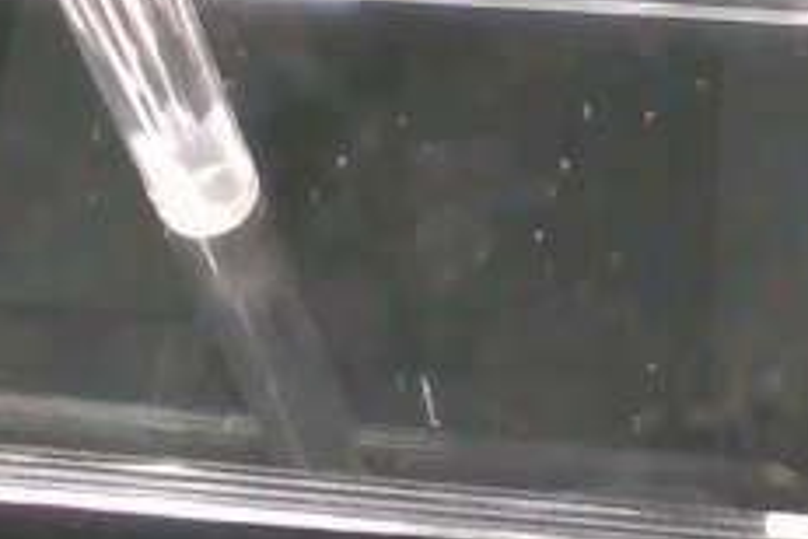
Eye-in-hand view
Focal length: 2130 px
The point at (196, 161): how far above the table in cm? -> It's 2.0 centimetres up.
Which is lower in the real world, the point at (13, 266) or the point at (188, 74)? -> The point at (13, 266) is lower.
